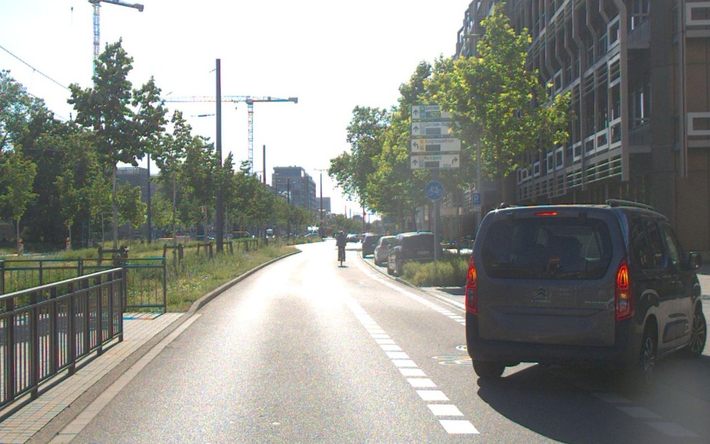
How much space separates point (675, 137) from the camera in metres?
36.8

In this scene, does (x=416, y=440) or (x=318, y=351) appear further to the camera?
(x=318, y=351)

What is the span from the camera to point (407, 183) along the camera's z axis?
51.5 metres

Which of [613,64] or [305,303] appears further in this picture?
[613,64]

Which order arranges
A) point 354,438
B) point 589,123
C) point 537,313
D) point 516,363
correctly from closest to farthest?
point 354,438 → point 537,313 → point 516,363 → point 589,123

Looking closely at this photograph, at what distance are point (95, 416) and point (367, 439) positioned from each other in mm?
2318

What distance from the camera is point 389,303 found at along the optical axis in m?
19.9

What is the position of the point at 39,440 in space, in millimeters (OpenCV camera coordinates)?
(-2298, 1517, 6507)

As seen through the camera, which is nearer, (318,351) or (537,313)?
(537,313)

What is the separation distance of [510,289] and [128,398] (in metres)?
3.78

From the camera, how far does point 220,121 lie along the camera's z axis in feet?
148

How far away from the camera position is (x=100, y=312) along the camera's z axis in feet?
35.2

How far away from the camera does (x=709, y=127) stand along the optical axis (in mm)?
36746

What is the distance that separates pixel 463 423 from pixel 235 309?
10.8 metres

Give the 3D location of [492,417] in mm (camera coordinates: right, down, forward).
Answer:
(1132, 1550, 7638)

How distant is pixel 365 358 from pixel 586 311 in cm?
322

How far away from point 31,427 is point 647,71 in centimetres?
3583

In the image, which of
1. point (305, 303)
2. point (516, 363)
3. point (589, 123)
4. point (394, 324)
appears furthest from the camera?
point (589, 123)

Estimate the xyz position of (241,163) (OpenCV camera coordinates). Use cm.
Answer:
(-779, -381, 6184)

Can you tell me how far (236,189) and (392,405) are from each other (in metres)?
43.2

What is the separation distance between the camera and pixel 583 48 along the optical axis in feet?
148

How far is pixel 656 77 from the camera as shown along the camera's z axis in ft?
122

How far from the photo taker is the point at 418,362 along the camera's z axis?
35.4 ft
